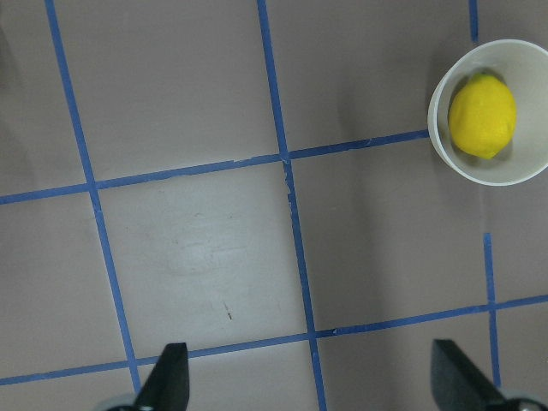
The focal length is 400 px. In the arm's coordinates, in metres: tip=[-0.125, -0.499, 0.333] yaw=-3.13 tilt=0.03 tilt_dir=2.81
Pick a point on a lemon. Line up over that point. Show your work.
Lemon: at (482, 113)
Spot straight below the gripper: (280, 219)
Gap right in the picture: about 0.218 m
Gap up in the picture: about 0.120 m
Picture right, in the arm's axes = (cos(yaw), sin(yaw)) = (cos(-3.13), sin(-3.13)) = (-1.000, -0.012)
Picture up, in the arm's axes = (-sin(yaw), cos(yaw)) = (0.012, -1.000)
Move = gap right * picture right + gap up * picture up = 0.218 * (-1.000, -0.012) + 0.120 * (0.012, -1.000) = (-0.217, -0.123) m
New position = tip + move = (-0.125, -0.499) + (-0.217, -0.123) = (-0.342, -0.622) m
Distance to move = sqrt((-0.217)^2 + (-0.123)^2) = 0.249 m
Lined up before the move (within 0.02 m)? 0.249 >= 0.02, so no
